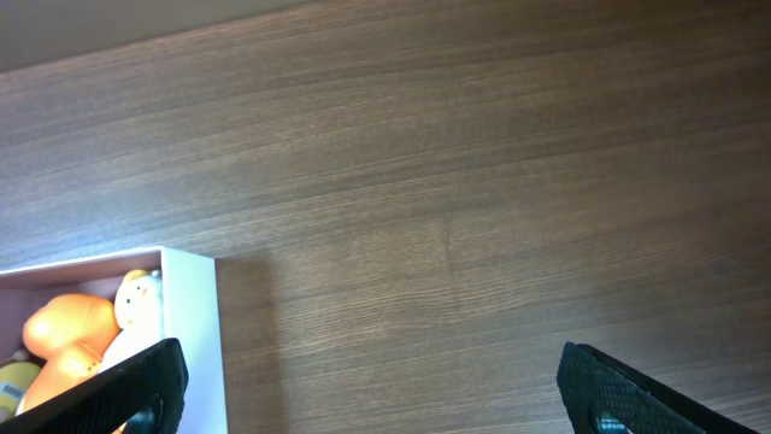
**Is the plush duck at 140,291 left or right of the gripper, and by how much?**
8.7 in left.

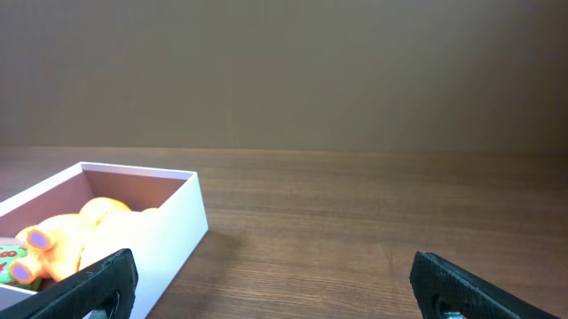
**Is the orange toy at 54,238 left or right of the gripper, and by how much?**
8.7 in left.

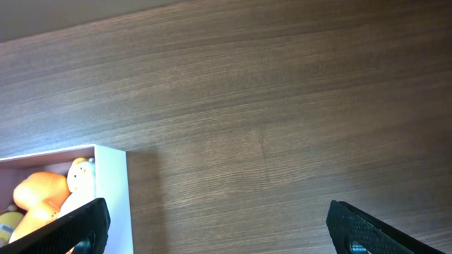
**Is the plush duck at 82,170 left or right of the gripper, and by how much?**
8.7 in left.

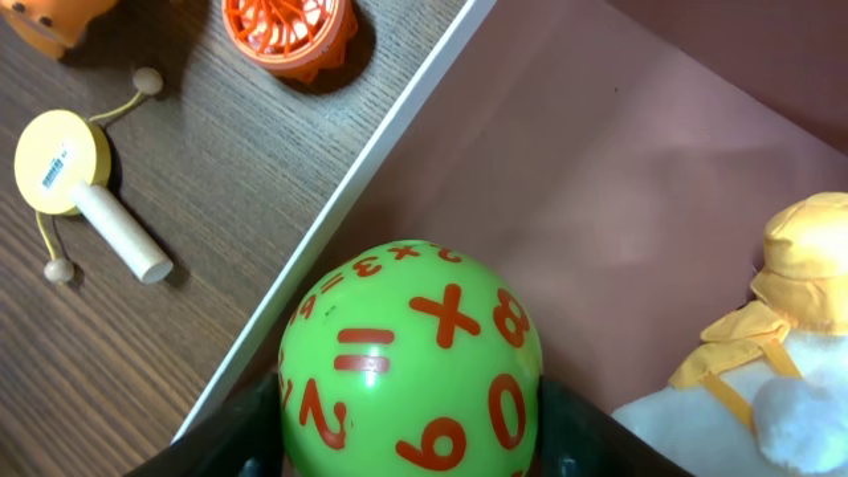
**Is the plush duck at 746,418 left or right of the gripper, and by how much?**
3.6 in right.

